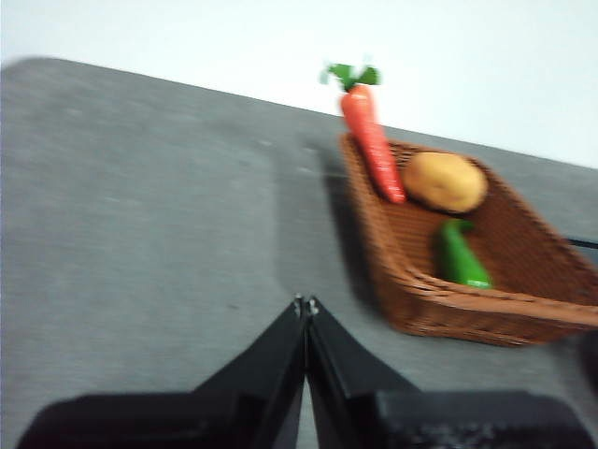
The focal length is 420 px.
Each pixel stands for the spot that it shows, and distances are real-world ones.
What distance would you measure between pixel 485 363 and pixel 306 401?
0.147 meters

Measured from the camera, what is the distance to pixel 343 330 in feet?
0.349

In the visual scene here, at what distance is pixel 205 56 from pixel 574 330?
0.619 metres

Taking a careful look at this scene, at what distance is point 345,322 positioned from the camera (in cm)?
31.6

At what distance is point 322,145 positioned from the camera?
0.622 m

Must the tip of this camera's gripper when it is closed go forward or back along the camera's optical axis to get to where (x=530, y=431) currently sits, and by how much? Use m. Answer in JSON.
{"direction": "back", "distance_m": 0.081}

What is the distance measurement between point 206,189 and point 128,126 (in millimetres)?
159

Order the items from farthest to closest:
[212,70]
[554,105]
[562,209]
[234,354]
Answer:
[554,105] > [212,70] > [562,209] > [234,354]

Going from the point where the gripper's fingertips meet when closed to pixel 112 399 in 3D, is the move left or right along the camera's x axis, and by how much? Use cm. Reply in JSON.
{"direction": "left", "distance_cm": 2.6}

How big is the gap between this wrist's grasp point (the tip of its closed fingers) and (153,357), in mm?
157

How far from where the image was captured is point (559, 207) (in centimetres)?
64.9

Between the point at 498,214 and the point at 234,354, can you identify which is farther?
the point at 498,214

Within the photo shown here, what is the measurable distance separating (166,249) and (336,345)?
26.5 centimetres

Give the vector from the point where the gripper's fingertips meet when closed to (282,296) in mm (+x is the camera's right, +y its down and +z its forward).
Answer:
(-18, 27, 190)

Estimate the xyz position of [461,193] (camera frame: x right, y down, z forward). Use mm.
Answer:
(169, -35, 465)

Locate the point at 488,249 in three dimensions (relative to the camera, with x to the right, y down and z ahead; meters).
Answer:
(0.189, 0.025, 0.442)

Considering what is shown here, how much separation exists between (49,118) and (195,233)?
0.254m

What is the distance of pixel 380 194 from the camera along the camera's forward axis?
487 millimetres

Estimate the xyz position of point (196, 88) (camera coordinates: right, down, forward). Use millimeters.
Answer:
(-179, -224, 697)

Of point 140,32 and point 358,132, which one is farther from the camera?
point 140,32

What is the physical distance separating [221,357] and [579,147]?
2.917 ft

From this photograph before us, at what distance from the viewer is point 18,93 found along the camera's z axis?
0.511 m

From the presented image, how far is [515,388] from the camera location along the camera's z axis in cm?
30.3

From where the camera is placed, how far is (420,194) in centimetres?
48.0

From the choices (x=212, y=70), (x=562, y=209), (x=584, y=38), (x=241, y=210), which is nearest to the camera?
(x=241, y=210)

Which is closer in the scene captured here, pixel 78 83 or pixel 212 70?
pixel 78 83

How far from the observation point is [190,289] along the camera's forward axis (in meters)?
0.305
